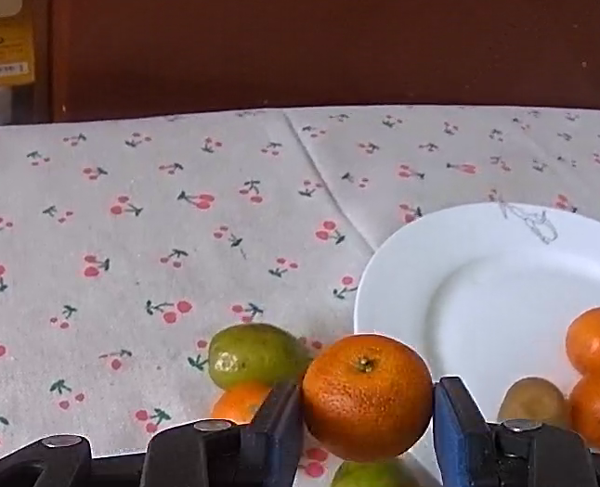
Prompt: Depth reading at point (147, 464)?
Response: Approximately 3.6 inches

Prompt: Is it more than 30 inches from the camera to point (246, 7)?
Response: No

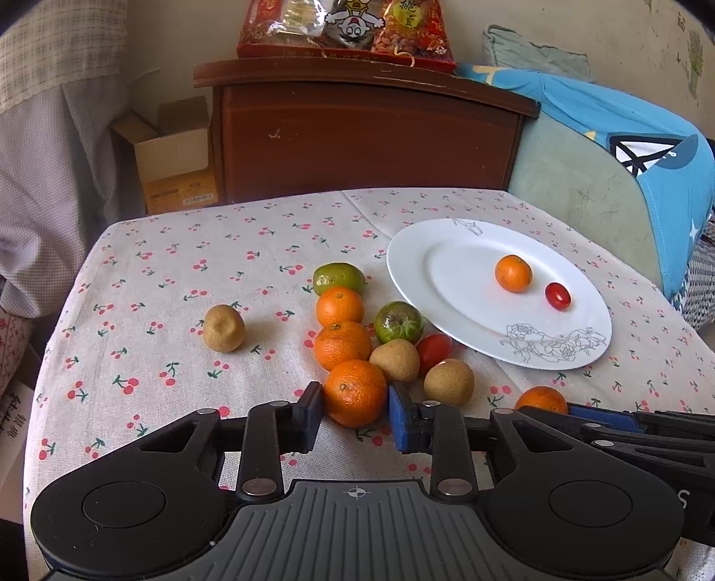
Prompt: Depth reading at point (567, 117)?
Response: Approximately 14.0 inches

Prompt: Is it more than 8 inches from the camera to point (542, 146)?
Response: Yes

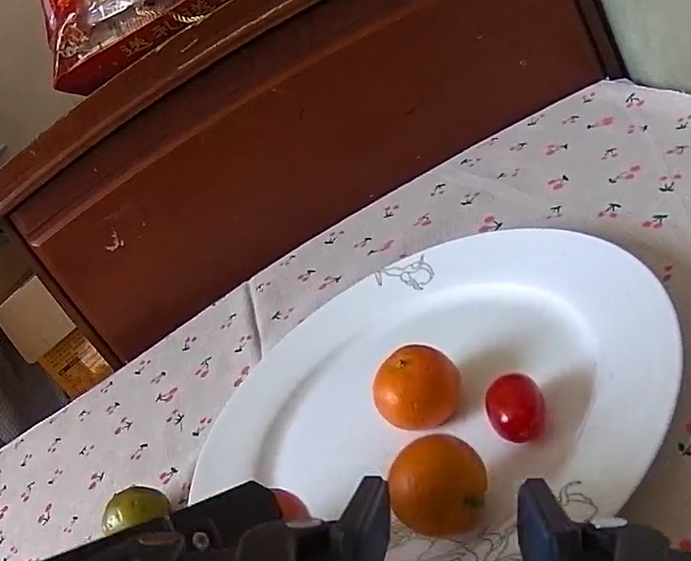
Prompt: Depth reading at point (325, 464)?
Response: Approximately 10.1 inches

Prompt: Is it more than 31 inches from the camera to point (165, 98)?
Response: No

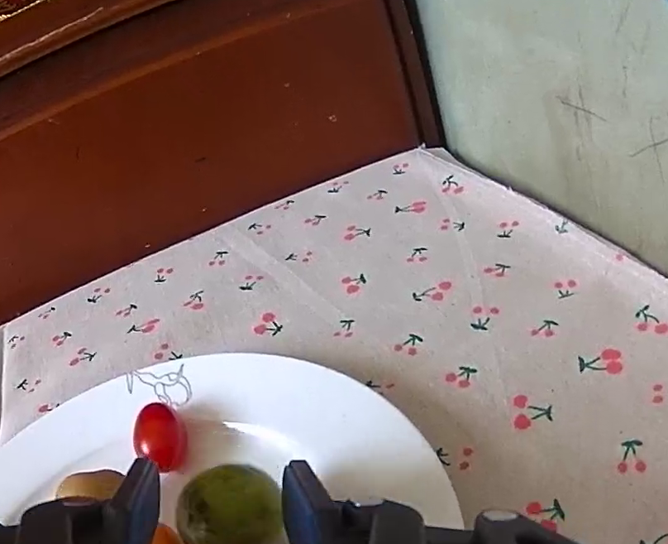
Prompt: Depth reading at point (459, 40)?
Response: Approximately 13.4 inches

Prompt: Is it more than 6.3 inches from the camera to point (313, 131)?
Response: Yes

